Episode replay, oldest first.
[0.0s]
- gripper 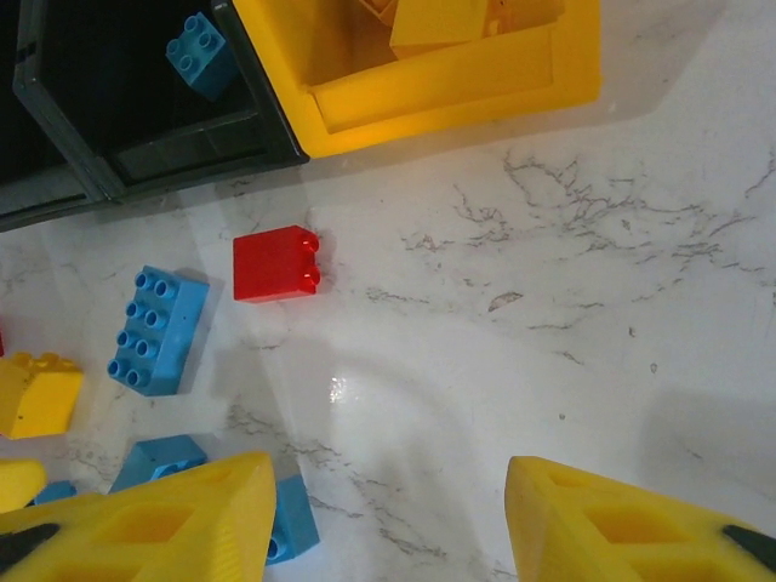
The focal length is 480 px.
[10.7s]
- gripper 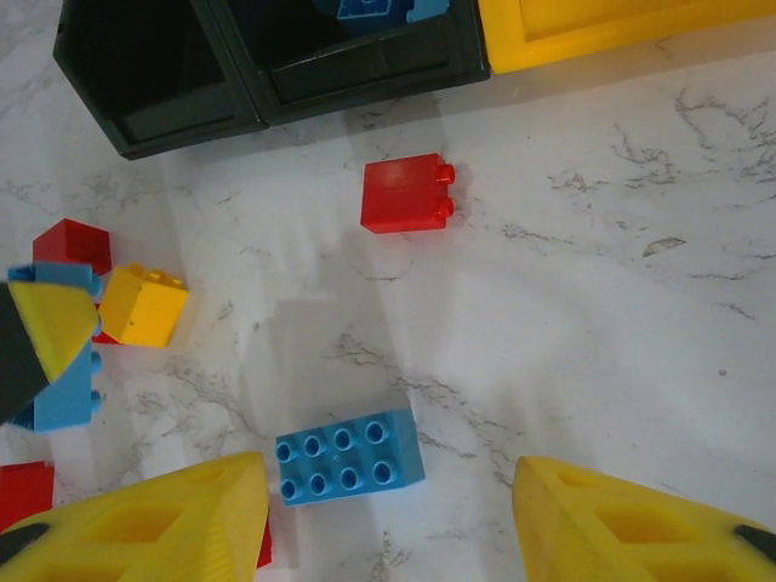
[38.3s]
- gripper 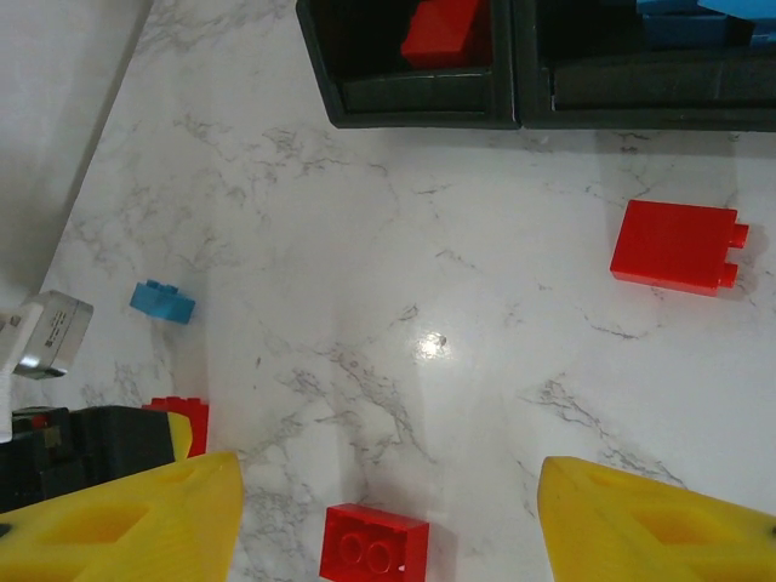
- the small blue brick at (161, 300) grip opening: 1.0 inches
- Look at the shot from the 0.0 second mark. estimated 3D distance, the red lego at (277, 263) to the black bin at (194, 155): 2.6 inches
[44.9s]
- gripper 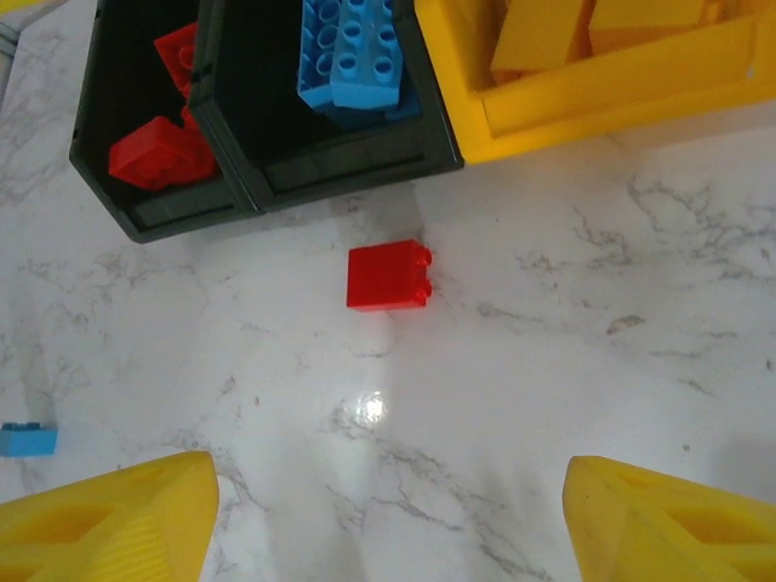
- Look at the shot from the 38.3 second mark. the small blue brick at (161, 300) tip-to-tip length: 1.7 inches
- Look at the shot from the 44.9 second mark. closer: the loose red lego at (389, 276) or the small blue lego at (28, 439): The loose red lego
